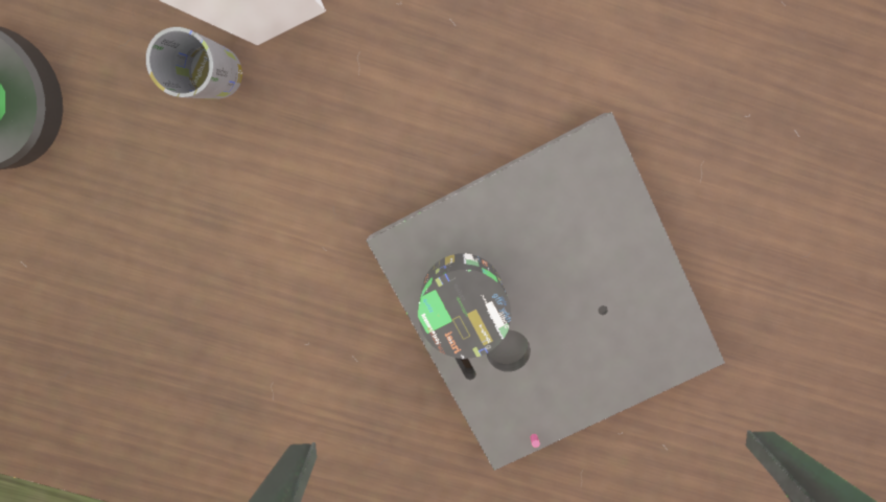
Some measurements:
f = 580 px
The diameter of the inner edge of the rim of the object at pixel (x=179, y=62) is 3.3 cm.
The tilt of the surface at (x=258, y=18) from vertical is 0 degrees.
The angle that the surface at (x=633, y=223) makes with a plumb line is 90 degrees.
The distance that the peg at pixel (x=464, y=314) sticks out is 4.4 cm.
